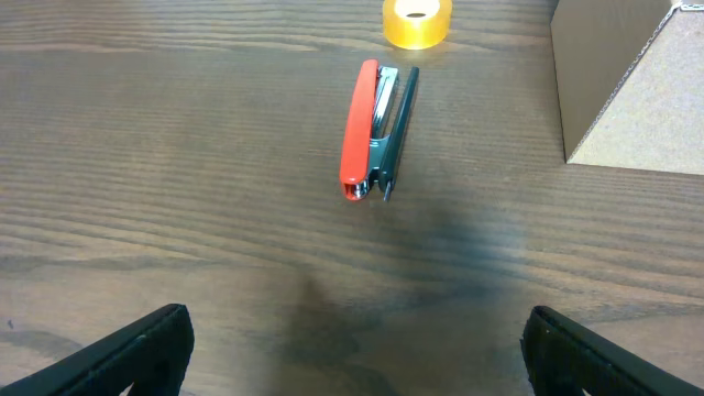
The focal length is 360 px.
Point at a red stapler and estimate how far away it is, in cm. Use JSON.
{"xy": [370, 149], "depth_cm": 20.6}
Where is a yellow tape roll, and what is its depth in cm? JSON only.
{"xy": [416, 18], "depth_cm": 25.6}
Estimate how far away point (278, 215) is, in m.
0.214
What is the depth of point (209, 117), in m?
0.261
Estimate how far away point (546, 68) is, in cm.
25.1
